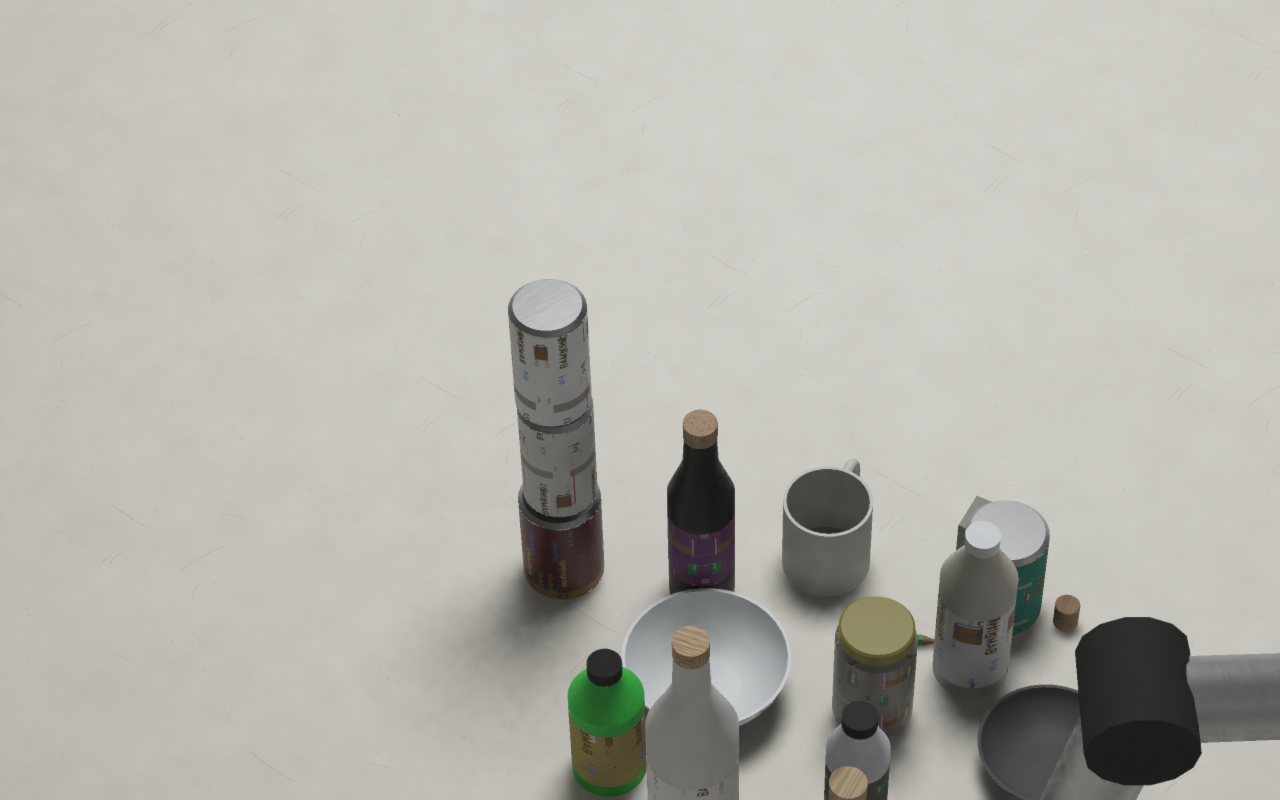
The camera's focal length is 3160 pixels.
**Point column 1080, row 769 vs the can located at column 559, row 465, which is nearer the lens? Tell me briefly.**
That's point column 1080, row 769.

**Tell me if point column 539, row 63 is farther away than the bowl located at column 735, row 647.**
Yes.

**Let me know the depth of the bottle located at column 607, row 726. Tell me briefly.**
Approximately 2.65 metres.

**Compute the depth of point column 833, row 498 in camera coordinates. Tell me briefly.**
Looks like 2.88 metres.

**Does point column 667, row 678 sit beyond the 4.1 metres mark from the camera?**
No.

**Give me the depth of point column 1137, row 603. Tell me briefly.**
Roughly 2.85 metres from the viewpoint.

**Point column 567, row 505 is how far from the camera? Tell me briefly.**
Around 2.77 metres.

